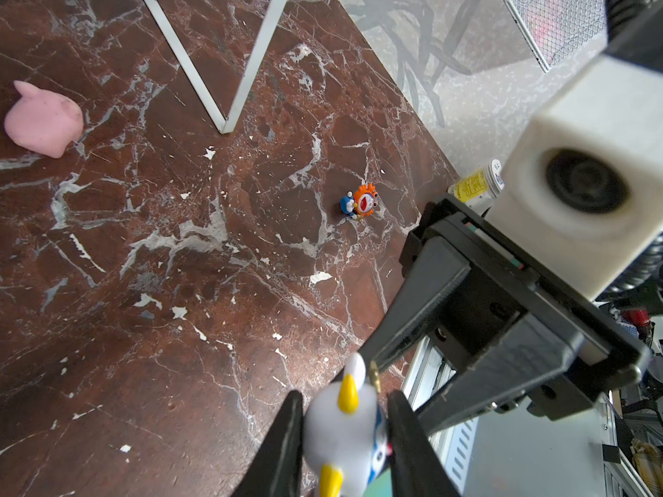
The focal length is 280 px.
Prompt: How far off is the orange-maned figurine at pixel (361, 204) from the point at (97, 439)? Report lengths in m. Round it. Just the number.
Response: 0.29

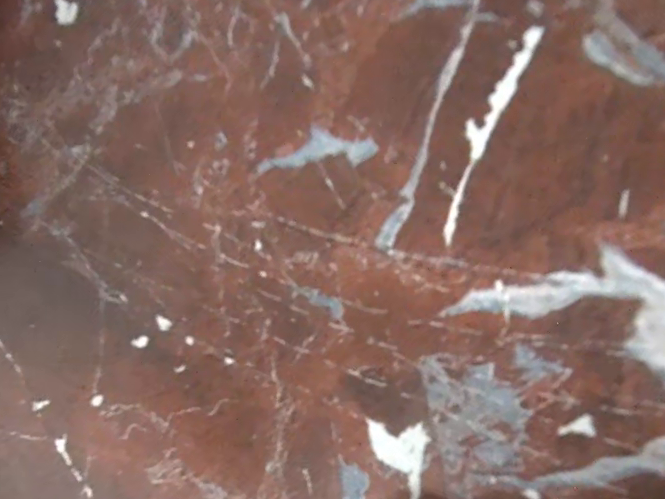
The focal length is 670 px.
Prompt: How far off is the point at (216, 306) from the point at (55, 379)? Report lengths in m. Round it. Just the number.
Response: 0.04

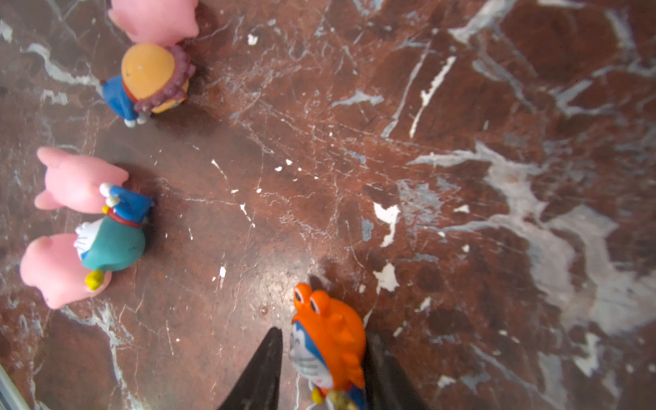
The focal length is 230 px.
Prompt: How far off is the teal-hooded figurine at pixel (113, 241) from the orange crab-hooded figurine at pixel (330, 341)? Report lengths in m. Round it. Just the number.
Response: 0.12

